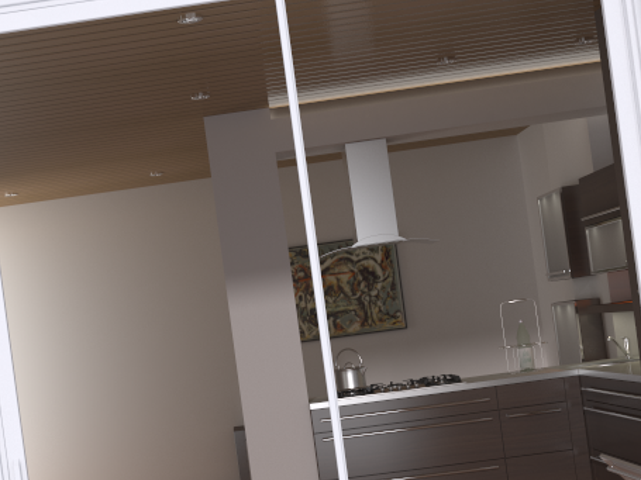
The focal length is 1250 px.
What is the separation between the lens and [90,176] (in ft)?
30.8

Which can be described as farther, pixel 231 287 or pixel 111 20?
pixel 231 287

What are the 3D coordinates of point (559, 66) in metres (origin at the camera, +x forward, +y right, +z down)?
(7.79, 1.41, -1.02)

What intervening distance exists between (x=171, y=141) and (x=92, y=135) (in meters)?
0.79

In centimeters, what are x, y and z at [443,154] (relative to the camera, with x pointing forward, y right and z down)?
(1066, 100, -70)

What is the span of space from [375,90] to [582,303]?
206cm

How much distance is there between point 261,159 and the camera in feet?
24.9

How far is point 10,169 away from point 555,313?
3.90 metres

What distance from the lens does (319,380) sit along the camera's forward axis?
1046 centimetres

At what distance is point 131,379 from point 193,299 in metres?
0.85

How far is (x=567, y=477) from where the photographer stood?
7.51m

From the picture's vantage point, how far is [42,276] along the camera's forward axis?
34.0ft

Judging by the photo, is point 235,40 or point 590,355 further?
point 590,355

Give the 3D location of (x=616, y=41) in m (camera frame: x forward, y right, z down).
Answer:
(4.29, 0.95, -0.64)

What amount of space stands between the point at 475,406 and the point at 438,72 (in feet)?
6.41

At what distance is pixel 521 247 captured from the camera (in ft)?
35.0

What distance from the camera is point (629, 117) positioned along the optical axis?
427cm

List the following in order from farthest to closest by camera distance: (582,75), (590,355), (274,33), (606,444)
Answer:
(590,355) → (582,75) → (606,444) → (274,33)

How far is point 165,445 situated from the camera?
33.9 ft

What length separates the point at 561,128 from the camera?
8.85 meters

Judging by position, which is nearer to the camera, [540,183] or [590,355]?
[590,355]

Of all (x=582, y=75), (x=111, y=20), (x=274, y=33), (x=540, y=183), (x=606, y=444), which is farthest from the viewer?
(x=540, y=183)

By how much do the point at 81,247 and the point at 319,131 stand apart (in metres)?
3.47
